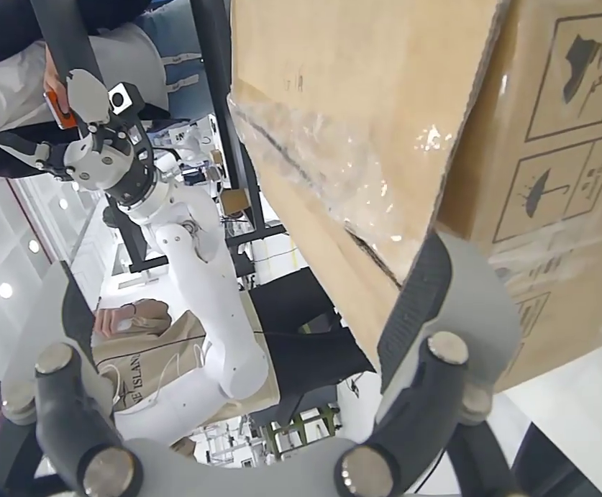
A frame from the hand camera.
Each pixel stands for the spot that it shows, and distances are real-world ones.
distance from the spot at 177,24 to the spot at 365,210: 1.038 m
the spot at 517,75 ↔ the spot at 573,380 distance: 0.305 m
the spot at 472,429 z-depth: 0.084 m
measured distance the spot at 277,22 to the spot at 192,108: 0.944 m
farther from lens, the spot at 517,75 or the spot at 573,380: the spot at 573,380
nearer of the spot at 277,22 and the spot at 192,108: the spot at 277,22
